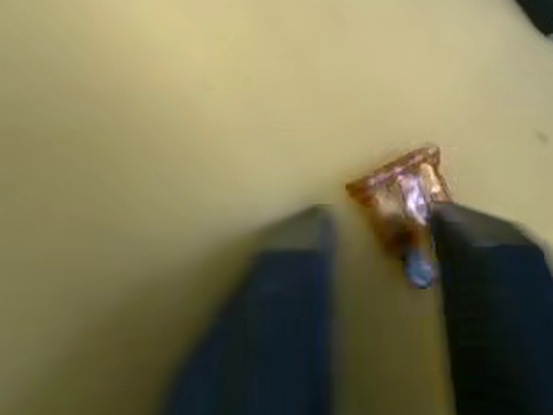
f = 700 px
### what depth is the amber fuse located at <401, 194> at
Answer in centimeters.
11.2

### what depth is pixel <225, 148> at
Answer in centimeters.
10.0

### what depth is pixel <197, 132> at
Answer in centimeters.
9.9

